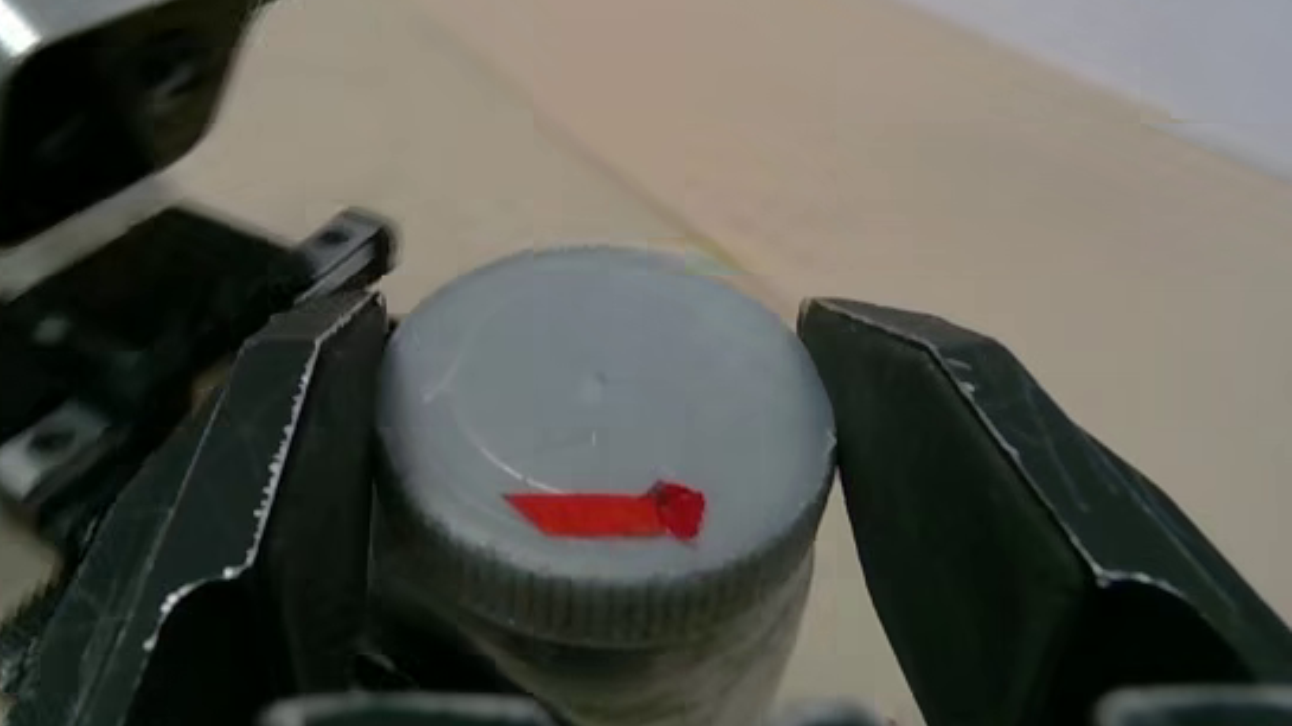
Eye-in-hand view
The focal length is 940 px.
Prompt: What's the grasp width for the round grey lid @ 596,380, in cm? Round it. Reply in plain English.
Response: To fit around the round grey lid @ 596,380, the fingers should spread 4 centimetres.

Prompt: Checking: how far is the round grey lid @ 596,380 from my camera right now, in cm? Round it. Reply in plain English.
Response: The depth of the round grey lid @ 596,380 is 9 centimetres.

